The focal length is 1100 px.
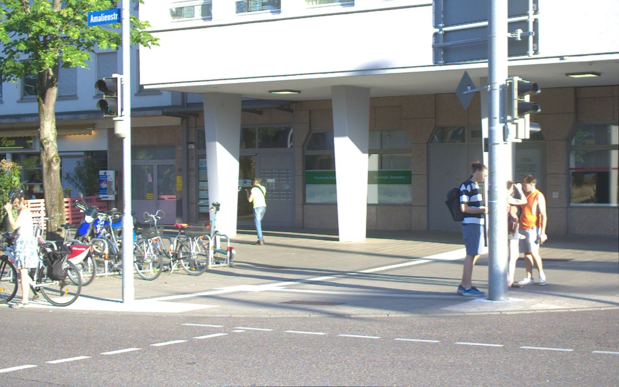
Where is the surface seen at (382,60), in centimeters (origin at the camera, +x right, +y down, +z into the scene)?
(171, -292, 2509)

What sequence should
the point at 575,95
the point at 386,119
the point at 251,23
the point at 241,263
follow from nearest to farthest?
the point at 241,263, the point at 251,23, the point at 575,95, the point at 386,119

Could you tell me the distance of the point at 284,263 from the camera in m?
23.5

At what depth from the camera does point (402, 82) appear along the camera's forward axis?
27.6 m

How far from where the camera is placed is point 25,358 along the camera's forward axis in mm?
10216

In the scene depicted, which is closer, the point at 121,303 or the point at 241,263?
the point at 121,303

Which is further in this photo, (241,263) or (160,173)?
(160,173)

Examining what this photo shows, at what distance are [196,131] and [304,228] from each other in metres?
5.70

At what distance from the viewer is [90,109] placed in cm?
3970

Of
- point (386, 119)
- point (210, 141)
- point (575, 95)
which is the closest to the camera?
point (575, 95)

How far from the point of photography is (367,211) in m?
28.6

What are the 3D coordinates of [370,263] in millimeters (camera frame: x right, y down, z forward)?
(1299, 1518, 22800)

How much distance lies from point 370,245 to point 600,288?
34.3 feet

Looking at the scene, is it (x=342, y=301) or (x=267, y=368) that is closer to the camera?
(x=267, y=368)

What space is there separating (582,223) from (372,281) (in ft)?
40.5

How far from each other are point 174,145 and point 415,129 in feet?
32.2

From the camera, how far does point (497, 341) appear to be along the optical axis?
1157 cm

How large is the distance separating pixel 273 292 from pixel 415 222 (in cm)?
1570

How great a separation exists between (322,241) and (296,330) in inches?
625

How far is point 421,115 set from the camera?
32.0 m

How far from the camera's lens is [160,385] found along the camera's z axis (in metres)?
8.74

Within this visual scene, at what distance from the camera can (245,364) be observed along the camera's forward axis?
991 centimetres

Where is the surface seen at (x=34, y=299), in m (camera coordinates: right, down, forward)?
(-3.69, 1.48, 14.96)
